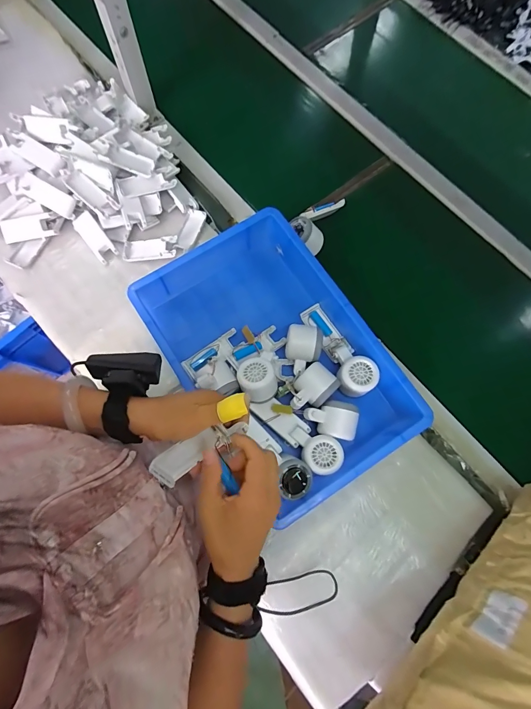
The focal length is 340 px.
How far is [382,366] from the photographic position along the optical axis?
531 millimetres

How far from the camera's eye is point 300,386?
526mm

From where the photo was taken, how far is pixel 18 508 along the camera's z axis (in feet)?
0.668

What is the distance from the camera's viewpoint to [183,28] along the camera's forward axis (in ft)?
2.858

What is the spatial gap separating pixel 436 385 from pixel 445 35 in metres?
0.812

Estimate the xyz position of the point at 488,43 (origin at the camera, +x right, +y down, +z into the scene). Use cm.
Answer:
(50.7, -70.8, 85.1)

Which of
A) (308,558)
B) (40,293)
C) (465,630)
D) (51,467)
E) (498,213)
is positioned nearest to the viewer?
(51,467)

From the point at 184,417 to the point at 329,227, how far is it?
666 millimetres

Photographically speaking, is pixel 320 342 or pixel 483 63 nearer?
pixel 320 342

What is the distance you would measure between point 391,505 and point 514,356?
1.397 feet

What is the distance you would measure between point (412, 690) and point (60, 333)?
0.705m

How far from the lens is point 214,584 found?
302 mm

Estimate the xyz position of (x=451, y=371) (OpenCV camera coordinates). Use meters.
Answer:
(0.409, 0.043, 0.772)

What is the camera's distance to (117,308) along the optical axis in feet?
1.996

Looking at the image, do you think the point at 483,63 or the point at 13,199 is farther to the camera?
the point at 483,63

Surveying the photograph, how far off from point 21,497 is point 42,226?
583 mm

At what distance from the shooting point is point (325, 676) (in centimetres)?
44.4

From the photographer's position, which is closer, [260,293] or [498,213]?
[260,293]

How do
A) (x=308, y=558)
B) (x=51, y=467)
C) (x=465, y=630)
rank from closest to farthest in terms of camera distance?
(x=51, y=467) → (x=465, y=630) → (x=308, y=558)

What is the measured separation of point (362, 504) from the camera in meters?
0.528

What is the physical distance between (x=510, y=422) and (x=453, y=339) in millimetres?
203

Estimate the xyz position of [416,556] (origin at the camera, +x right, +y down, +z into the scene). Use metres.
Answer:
(0.224, 0.305, 0.498)

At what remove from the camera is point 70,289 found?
0.611m
